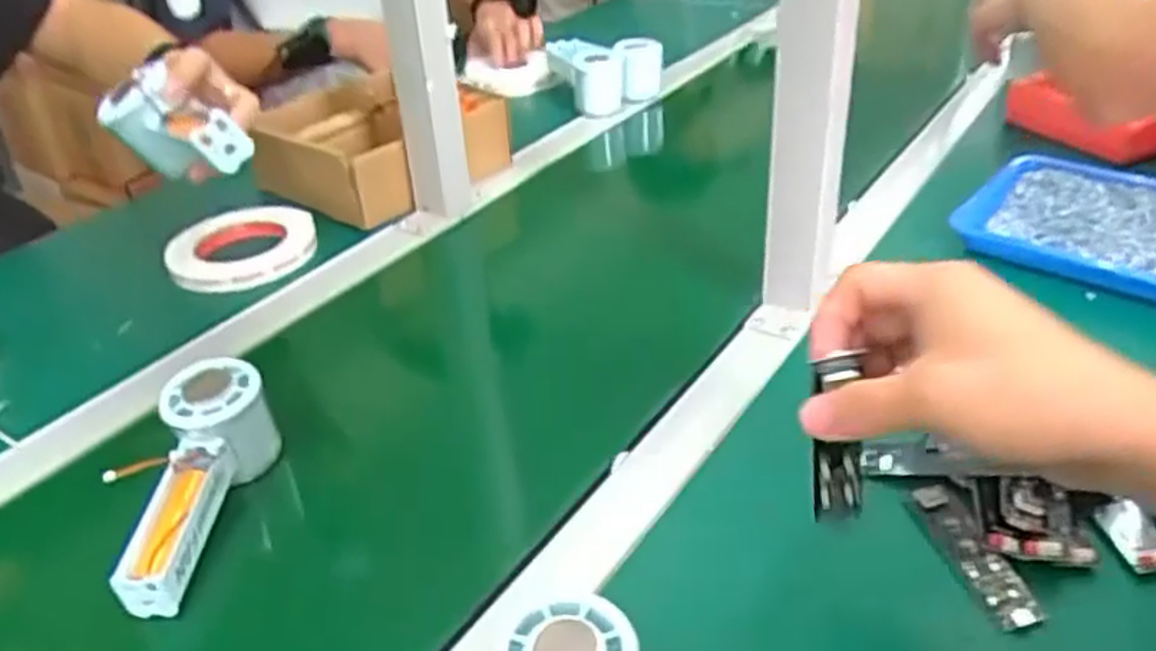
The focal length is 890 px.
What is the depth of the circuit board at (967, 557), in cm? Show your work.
Edge pixels: (923, 486), (1024, 629)
Real span ~ 8.9 cm
Apparent span = sqrt((1024 - 923)**2 + (629 - 486)**2) = 175 px
Depth = focal length * real span / apparent span = 890 * 8.9 / 175 = 45.3 cm
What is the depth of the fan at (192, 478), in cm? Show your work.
Edge pixels: (236, 357), (165, 618)
Real span ~ 15.1 cm
Apparent span = sqrt((236 - 165)**2 + (618 - 357)**2) = 270 px
Depth = focal length * real span / apparent span = 890 * 15.1 / 270 = 49.8 cm
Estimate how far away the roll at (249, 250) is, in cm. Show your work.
Edge pixels: (164, 267), (316, 228)
Real span ~ 13.6 cm
Apparent span = sqrt((316 - 164)**2 + (267 - 228)**2) = 157 px
Depth = focal length * real span / apparent span = 890 * 13.6 / 157 = 77.1 cm
